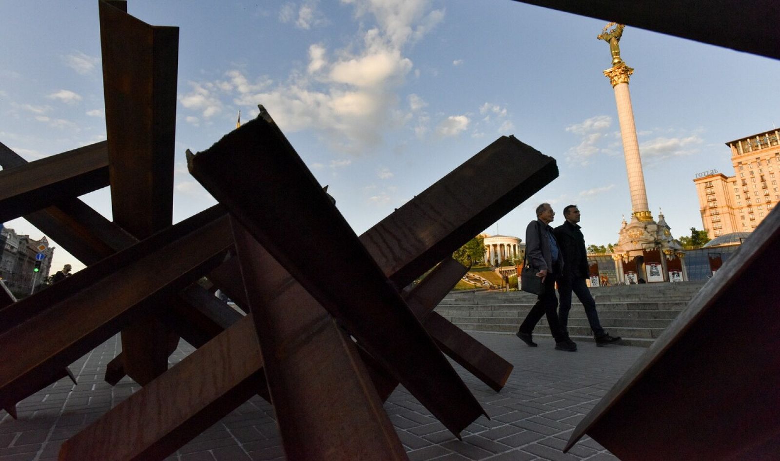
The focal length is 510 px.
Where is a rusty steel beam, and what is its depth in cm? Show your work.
Position in the image: (328, 247)
Edges: (223, 139), (469, 422)
Apparent size = sqrt((469 - 223)^2 + (422 - 139)^2) = 375 px
Real size ≈ 133.5 cm
Distance from the camera = focal length * real size / apparent size = 510 * 133.5 / 375 = 181.6 cm
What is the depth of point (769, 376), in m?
1.812
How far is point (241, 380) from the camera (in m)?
2.200
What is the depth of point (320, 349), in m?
2.066
